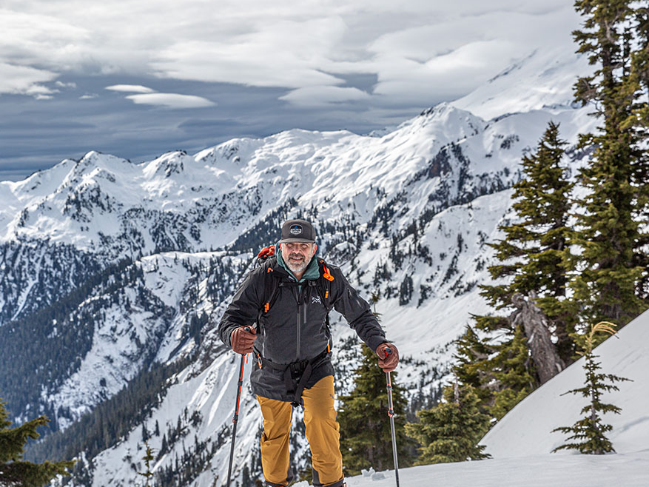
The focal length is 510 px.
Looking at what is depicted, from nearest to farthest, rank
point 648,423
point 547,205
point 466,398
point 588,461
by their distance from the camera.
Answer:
point 588,461 → point 648,423 → point 466,398 → point 547,205

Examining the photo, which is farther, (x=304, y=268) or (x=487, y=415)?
(x=487, y=415)

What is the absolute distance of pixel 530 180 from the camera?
23.8 meters

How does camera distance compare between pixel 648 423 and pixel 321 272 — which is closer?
pixel 321 272

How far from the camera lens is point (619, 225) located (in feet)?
63.5

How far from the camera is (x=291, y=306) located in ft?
17.7

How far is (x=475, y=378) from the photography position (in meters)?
23.9

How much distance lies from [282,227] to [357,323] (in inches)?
56.6

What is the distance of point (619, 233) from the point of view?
19837 mm

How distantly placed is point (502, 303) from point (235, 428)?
67.1 ft

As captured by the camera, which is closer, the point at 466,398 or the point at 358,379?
the point at 466,398

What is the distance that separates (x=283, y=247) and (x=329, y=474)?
2.39 metres

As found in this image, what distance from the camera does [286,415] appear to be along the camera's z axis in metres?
5.41

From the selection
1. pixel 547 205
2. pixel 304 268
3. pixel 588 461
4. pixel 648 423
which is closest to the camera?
pixel 304 268

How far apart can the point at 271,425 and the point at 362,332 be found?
145 cm

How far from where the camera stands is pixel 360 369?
813 inches

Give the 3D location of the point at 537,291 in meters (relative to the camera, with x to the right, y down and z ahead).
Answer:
(9.41, 2.18, 23.36)

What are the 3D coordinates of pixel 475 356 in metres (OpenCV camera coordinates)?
(7.48, 5.64, 25.88)

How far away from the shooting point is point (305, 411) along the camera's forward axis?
17.5 feet

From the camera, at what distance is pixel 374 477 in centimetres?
801

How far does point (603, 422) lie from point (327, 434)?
7.45 meters

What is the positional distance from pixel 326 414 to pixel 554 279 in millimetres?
20680

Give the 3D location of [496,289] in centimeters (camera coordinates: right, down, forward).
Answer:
(790, 216, 2421)
